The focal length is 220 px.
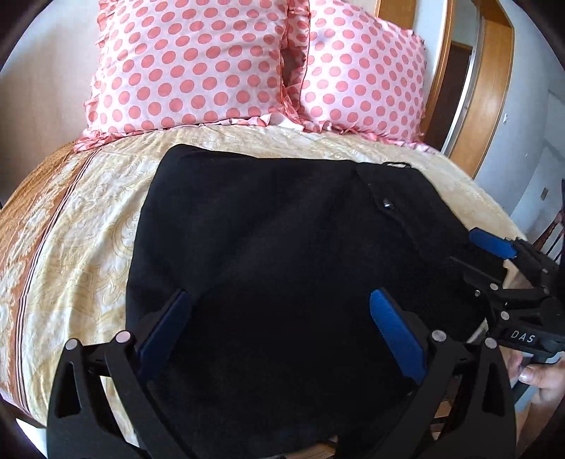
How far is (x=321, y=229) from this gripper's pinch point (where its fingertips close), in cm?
4.9

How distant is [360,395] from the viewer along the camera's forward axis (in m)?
0.083

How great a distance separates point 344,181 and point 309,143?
18.1 cm

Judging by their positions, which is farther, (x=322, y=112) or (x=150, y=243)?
(x=322, y=112)

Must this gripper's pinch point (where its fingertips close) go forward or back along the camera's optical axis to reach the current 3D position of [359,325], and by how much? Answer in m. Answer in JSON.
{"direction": "back", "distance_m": 0.019}

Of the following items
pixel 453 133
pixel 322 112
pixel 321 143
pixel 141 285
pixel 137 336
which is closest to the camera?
pixel 137 336

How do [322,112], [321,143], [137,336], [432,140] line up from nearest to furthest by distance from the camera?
[137,336] → [321,143] → [322,112] → [432,140]

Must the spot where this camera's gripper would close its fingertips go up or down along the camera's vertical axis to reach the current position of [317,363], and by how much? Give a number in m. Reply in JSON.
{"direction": "down", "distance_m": 0.034}

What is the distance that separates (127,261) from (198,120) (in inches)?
12.64

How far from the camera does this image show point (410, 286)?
0.423 feet

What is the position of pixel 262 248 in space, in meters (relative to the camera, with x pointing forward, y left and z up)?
(0.135, 0.012, -0.011)

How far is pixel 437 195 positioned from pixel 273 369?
250 mm

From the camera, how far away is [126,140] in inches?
11.81

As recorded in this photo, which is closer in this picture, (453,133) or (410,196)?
(410,196)

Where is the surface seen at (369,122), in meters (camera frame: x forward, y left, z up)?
(0.433, -0.203, 0.253)

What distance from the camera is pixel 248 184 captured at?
16.3 centimetres

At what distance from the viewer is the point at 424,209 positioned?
18.5cm

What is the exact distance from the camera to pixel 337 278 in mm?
130

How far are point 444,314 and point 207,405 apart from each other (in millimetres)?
156

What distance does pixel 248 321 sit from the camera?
10.7 cm

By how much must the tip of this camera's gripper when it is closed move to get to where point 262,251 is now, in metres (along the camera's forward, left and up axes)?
(0.003, 0.012, 0.022)

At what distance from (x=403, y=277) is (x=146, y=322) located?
15.6 centimetres

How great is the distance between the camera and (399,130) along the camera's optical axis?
45.4 cm

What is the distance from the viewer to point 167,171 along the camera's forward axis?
0.170 m

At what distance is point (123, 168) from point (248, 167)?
19.3 cm

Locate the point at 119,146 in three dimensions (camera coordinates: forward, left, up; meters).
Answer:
(0.278, 0.283, 0.146)

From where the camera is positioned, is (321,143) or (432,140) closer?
(321,143)
